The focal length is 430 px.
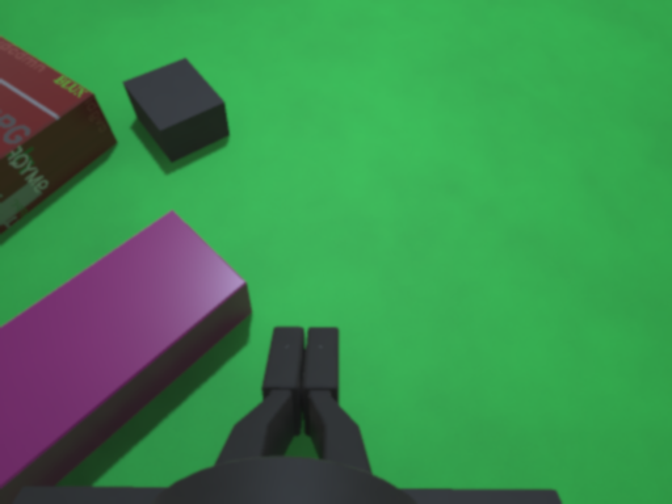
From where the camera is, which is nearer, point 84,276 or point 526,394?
point 84,276

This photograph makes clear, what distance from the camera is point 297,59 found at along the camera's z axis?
24.9 cm

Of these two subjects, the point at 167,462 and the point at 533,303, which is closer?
the point at 167,462

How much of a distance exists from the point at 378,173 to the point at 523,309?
0.092m

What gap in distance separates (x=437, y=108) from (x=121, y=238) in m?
0.176

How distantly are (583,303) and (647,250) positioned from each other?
5.2cm

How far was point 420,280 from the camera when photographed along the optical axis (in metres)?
0.190

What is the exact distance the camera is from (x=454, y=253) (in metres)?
0.199

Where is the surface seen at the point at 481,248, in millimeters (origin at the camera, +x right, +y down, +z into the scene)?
(68, -2, 202)

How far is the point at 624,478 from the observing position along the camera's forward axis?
16.1cm

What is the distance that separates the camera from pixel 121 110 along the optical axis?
8.55 inches

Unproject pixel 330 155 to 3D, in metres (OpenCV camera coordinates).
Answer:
(-0.003, -0.049, 0.218)

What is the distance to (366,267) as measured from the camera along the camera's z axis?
0.191m

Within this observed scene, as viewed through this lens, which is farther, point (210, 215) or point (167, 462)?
point (210, 215)

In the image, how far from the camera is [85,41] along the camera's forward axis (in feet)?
0.779

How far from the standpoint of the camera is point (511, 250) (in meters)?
0.203

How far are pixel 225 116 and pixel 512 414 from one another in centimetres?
18.0

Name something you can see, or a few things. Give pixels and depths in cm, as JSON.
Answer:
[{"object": "block", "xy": [108, 348], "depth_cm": 13.3}]
